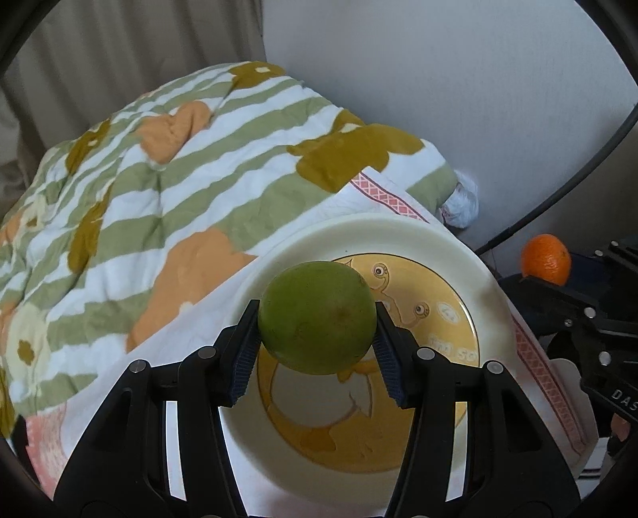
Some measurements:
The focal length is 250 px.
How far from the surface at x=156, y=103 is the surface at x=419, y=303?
940 millimeters.
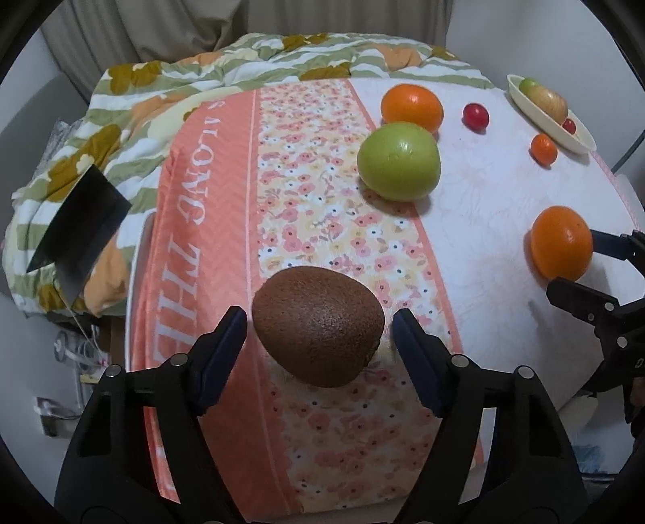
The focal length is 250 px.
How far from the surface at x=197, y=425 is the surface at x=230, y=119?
256 millimeters.
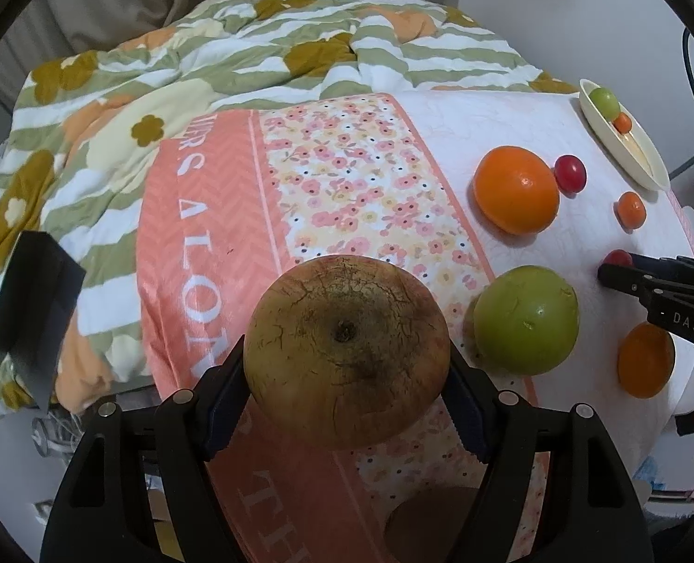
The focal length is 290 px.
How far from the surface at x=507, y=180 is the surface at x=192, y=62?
734 millimeters.
